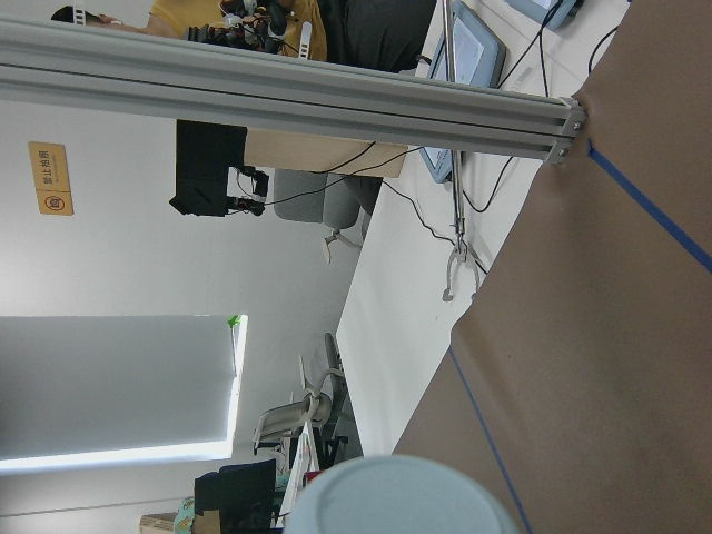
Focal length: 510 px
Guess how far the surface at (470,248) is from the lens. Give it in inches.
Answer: 38.9
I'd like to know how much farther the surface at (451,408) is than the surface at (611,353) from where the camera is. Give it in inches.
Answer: 12.2
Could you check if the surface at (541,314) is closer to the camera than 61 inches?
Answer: yes
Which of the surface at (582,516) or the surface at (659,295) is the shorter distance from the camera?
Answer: surface at (659,295)
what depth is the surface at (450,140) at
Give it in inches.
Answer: 21.1
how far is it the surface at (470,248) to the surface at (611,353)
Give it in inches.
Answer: 19.0
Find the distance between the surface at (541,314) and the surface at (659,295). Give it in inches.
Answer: 6.6
